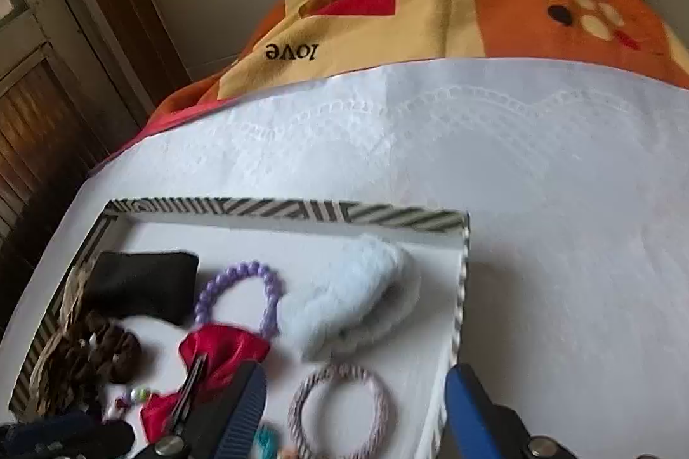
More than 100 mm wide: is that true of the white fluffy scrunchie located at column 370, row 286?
no

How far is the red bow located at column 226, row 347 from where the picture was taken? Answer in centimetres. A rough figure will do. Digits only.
23

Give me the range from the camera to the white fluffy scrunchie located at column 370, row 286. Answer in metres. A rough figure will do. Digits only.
0.20

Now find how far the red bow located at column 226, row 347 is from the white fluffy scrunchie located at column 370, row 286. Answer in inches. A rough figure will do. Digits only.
4

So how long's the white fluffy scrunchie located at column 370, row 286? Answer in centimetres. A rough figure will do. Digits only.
8

